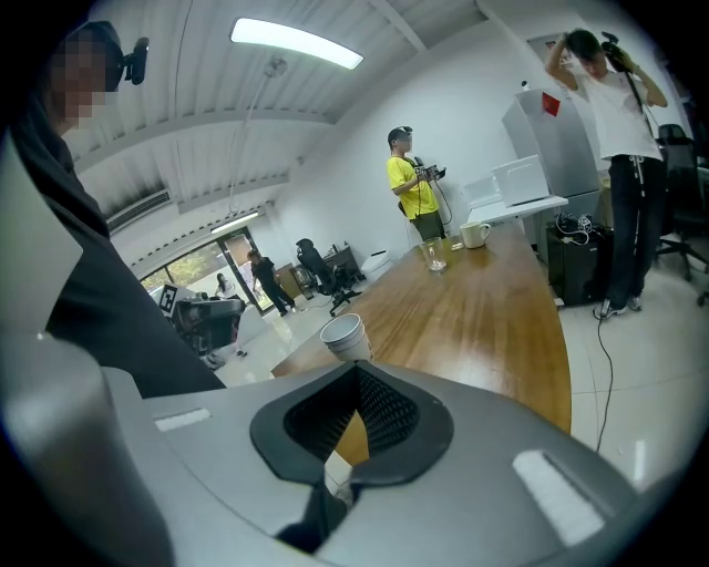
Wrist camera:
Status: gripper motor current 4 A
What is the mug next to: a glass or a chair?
Glass
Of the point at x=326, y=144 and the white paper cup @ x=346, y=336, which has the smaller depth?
The white paper cup @ x=346, y=336
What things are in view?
A wooden table, a mug, a clear glass, a white cup, office chairs, a tall grey cabinet or fridge, and several people are in view.
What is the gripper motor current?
The gripper motor current is 4 A.
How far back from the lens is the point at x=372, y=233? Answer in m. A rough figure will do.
2.8 m
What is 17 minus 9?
It is 8.
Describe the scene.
The view is a wide fisheye shot of a white room with a long wooden surface holding a few drinking vessels. Several people stand around the room, including one in a yellow shirt holding a device and one in a white shirt with hands raised near the head. Office chairs and glass doors are visible in the background.
